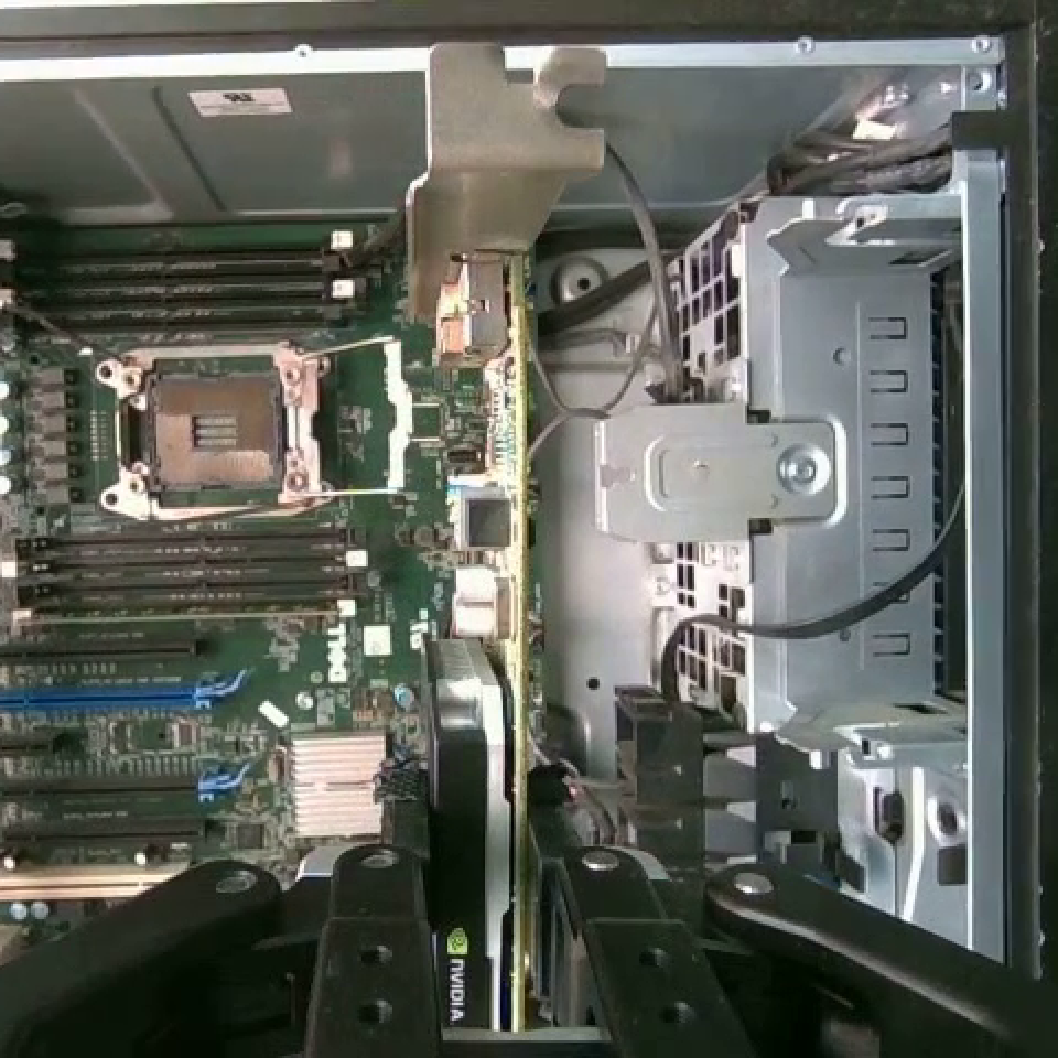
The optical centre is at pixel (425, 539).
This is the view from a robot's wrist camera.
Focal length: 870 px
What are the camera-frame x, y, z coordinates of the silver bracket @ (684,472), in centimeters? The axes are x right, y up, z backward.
(9.2, 2.4, -30.9)
